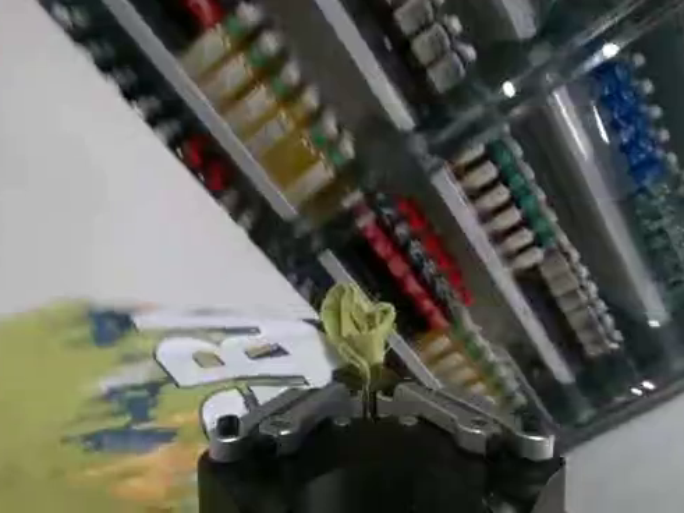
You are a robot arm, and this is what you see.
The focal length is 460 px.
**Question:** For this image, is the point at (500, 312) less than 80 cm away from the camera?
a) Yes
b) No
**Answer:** b

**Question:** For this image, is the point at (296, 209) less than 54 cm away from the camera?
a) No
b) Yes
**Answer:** a

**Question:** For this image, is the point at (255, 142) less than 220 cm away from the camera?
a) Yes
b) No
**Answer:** a

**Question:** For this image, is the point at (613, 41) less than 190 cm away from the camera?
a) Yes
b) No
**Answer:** a

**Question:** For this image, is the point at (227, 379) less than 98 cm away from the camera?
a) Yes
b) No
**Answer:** a

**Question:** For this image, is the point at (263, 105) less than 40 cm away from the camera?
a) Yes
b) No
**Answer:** b

